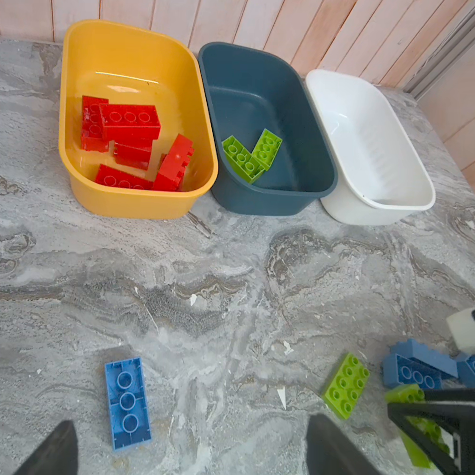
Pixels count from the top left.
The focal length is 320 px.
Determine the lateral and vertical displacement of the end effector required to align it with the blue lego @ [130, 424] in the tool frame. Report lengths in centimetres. 5.3 centimetres to the left, 15.5 centimetres down
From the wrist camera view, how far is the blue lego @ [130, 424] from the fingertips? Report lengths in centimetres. 20.0 centimetres
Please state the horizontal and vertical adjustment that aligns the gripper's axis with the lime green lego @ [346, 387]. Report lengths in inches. 6.4 inches to the right, 7.5 inches down
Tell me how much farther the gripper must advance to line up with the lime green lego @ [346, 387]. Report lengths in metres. 0.181 metres
